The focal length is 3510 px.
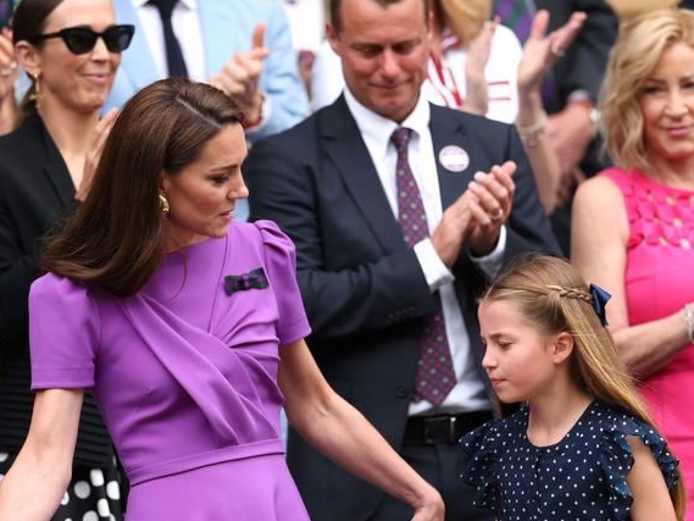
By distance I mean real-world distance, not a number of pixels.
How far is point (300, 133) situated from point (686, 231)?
136 centimetres

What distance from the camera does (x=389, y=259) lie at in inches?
415

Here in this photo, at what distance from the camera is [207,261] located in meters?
8.42

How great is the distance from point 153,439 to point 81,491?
85.8 inches

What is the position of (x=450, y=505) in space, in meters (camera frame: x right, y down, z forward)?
(0.30, 0.72, 10.33)

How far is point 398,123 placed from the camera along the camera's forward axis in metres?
11.1

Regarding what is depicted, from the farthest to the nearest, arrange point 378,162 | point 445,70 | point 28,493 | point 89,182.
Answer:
point 445,70 > point 378,162 > point 89,182 > point 28,493

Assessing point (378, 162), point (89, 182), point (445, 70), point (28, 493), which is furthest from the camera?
point (445, 70)

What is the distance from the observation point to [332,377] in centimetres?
1062

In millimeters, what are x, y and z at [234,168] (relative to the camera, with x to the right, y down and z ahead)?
(-264, -215, 8257)

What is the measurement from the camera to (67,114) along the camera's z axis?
1107cm

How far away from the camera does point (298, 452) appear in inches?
420

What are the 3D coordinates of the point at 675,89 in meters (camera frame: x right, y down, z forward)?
(1.11, -0.58, 11.83)

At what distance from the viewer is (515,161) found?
1120cm

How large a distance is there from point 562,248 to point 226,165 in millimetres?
6746

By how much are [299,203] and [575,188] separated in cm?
433

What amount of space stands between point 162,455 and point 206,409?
0.16 meters

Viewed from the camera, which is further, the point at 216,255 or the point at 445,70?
the point at 445,70

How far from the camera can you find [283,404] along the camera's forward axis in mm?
8913

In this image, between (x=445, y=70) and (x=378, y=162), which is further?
(x=445, y=70)

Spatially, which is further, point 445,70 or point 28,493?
point 445,70

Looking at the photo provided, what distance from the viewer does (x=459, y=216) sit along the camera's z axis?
10353 millimetres

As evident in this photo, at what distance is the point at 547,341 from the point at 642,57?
114 inches
